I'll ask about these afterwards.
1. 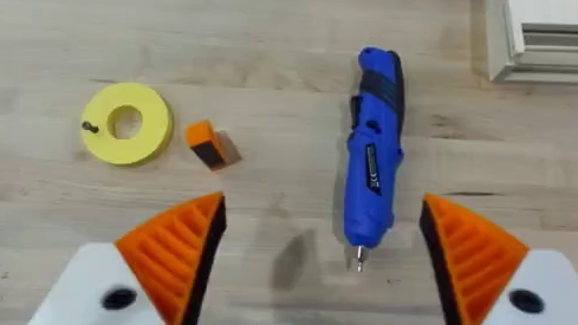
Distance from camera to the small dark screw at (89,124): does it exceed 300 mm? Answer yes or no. yes
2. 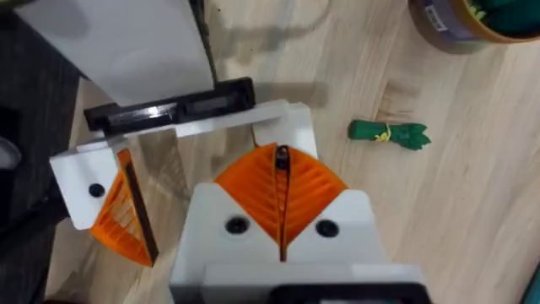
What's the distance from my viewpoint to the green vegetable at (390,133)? Somewhere near 382 mm.
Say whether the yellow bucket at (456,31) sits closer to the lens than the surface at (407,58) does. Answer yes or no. yes
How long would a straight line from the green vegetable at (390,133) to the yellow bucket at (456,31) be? Straight line: 130 mm.
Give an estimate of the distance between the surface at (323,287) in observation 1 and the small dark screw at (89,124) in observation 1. Around 286 mm.
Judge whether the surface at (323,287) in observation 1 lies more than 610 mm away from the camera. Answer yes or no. no
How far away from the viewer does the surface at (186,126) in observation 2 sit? Approximately 194 mm.
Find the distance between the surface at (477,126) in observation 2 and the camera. About 414 mm.
